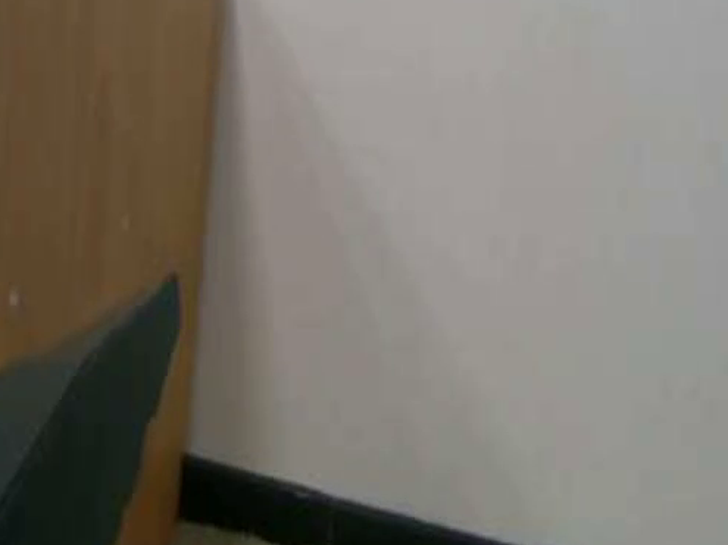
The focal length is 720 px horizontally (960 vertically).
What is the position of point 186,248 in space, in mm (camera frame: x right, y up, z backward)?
(-159, 17, -656)

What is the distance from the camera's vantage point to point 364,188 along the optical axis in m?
0.667

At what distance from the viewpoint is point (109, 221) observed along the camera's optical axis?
0.503 meters

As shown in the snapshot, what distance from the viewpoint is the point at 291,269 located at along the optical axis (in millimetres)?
697

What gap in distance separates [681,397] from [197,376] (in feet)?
1.548

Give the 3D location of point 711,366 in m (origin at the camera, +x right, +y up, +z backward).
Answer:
(0.324, -0.066, -0.651)

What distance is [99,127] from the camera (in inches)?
18.37

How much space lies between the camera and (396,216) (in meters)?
0.668

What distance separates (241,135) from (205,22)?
9.5 cm

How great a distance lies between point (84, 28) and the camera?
0.429 metres

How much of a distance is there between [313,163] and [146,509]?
0.278 m

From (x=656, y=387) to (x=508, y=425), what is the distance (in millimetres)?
143

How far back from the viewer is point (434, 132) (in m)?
0.645

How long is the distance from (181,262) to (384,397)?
0.709ft

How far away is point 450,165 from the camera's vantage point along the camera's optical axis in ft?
2.130

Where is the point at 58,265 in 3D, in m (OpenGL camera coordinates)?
(-0.184, 0.004, -0.446)

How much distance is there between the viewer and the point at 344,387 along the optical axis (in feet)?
2.347

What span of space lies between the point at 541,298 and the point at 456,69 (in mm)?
179

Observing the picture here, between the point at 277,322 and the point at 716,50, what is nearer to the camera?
the point at 716,50
